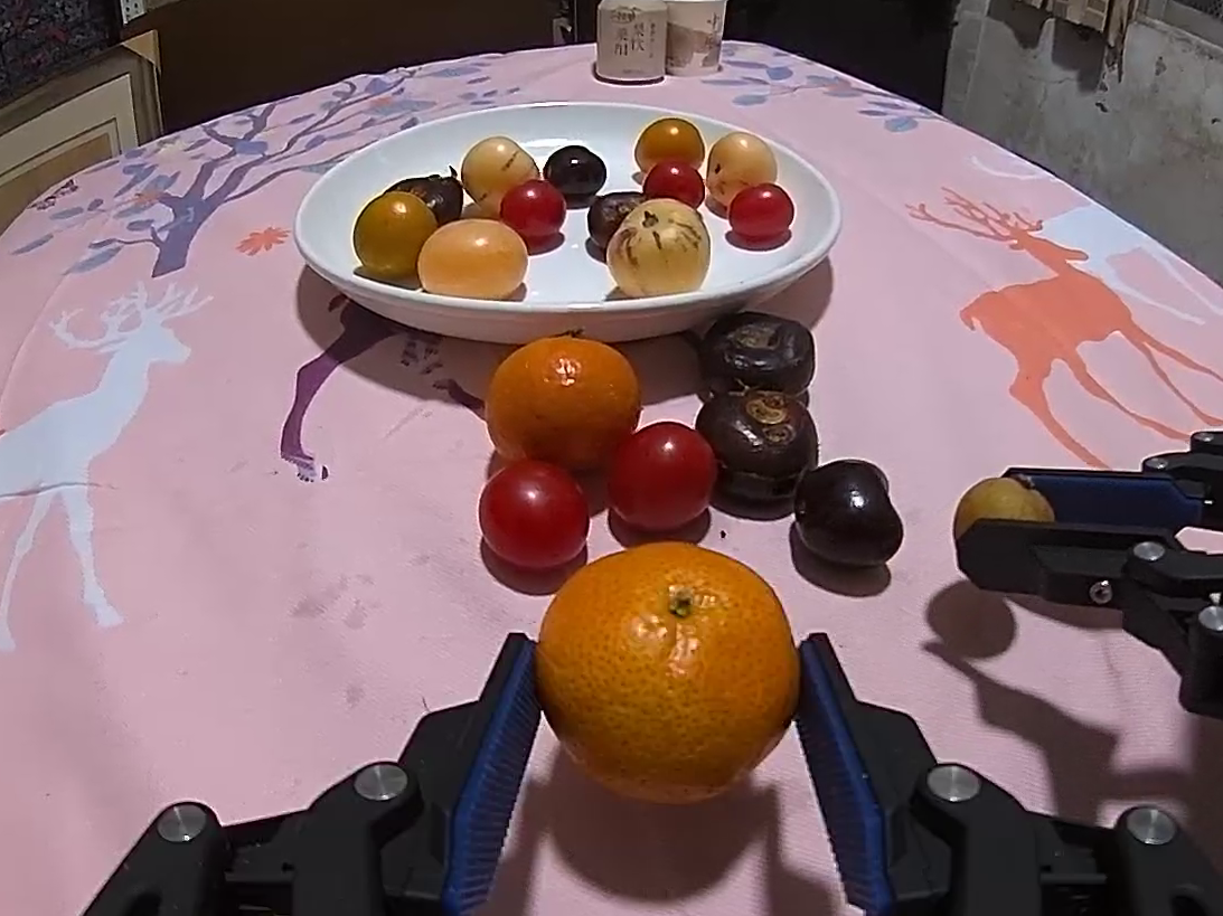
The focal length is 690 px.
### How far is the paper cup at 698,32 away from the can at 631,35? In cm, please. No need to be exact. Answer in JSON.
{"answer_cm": 7}

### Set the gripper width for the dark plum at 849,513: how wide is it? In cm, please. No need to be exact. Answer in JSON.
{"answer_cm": 3}

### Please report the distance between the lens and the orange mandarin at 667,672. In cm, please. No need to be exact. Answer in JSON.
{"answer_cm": 10}

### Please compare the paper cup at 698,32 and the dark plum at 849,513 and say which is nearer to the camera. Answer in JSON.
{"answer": "dark plum"}

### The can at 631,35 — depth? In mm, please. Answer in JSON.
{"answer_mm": 528}

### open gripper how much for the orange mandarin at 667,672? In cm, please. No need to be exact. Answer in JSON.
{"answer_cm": 4}

